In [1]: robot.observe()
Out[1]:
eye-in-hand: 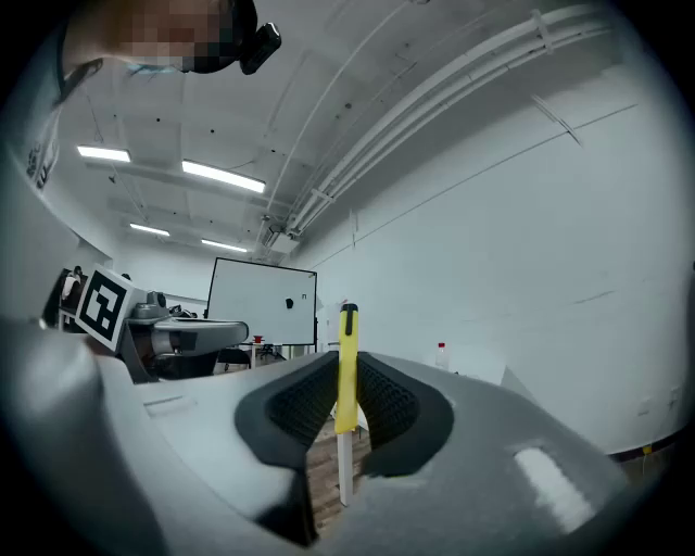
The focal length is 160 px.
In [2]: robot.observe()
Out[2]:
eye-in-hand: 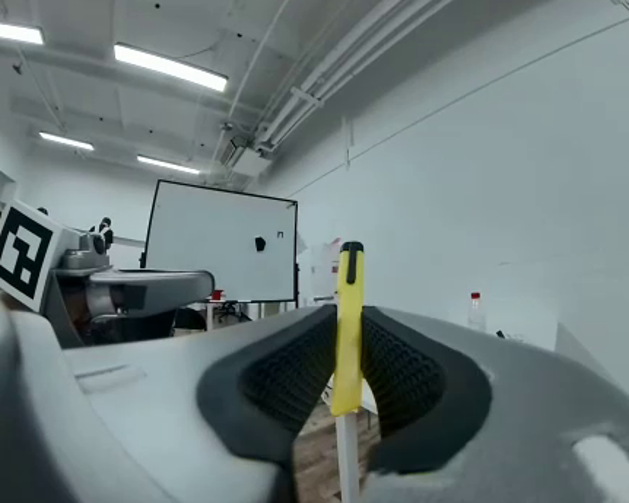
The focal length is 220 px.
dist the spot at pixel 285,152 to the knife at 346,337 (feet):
12.1
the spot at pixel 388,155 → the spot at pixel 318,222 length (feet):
3.6
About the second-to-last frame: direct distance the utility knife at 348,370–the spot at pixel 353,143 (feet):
8.6
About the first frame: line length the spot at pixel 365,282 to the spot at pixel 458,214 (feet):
3.8
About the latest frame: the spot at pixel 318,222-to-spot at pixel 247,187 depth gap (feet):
8.8
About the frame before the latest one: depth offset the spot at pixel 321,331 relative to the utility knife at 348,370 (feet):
5.9
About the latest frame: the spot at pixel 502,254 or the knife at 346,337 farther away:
spot at pixel 502,254
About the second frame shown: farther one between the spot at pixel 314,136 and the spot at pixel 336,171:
spot at pixel 314,136
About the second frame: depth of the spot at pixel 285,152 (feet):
11.1
